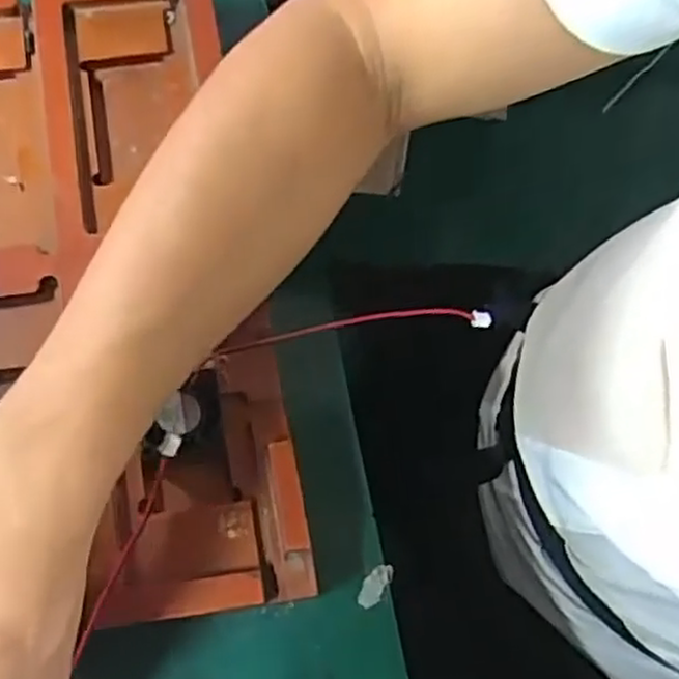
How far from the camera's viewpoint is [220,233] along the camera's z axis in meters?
0.284

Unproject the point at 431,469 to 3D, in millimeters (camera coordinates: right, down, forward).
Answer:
(66, 97, 568)

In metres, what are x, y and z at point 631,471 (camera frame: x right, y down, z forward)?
(0.137, 0.065, 0.381)

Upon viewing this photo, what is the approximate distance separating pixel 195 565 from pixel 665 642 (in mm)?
257

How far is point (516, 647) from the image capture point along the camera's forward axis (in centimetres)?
53.5

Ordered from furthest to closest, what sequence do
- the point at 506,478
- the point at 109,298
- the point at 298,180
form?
the point at 506,478 > the point at 298,180 > the point at 109,298

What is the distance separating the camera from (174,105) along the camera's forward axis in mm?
430

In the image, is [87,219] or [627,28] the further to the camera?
[87,219]

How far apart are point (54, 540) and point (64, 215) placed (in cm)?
19.2

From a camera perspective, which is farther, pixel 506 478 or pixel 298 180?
pixel 506 478

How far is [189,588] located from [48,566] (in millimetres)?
84

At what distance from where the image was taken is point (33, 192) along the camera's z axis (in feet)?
1.272

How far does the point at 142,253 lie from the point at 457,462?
1.155 ft

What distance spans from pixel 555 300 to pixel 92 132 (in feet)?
0.933

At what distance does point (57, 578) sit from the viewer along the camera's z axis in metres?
0.246

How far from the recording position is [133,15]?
43.8 centimetres

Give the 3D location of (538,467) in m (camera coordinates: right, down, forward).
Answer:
(0.110, 0.074, 0.442)

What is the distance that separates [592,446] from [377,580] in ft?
0.430

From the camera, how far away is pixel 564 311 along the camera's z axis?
1.511 feet

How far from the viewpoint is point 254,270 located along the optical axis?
12.26 inches

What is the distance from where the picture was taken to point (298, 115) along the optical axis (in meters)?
0.300

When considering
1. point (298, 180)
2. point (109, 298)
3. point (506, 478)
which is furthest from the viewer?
point (506, 478)

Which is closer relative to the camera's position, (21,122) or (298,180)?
(298,180)
